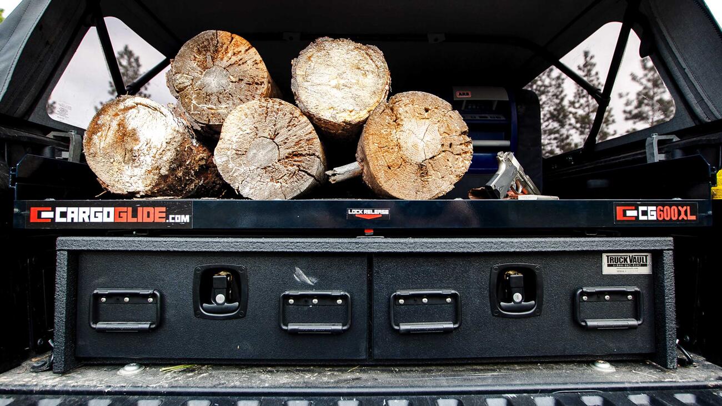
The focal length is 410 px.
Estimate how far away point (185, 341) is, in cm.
79.9
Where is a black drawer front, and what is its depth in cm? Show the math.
Location: (212, 325)
Opposite edges: (78, 305), (366, 307)
Size in pixels = sqrt((366 - 78)^2 + (307 - 305)^2) = 288 px
True size ≈ 55.6 cm
Distance from the camera = focal length * true size / size in pixels = 410 * 55.6 / 288 = 79.2 cm
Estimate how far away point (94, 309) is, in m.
0.798
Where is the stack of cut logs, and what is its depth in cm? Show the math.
Location: (276, 126)
Opposite edges: (86, 132), (467, 129)
Size in pixels = sqrt((467 - 86)^2 + (132 - 129)^2) = 381 px
True size ≈ 82.3 cm
Distance from the camera = focal length * true size / size in pixels = 410 * 82.3 / 381 = 88.6 cm
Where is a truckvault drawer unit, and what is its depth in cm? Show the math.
Location: (361, 297)
Opposite edges: (58, 297), (673, 302)
Size in pixels = sqrt((673 - 58)^2 + (302 - 297)^2) = 615 px
True size ≈ 119.0 cm
Distance from the camera = focal length * true size / size in pixels = 410 * 119.0 / 615 = 79.3 cm
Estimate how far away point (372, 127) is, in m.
0.881
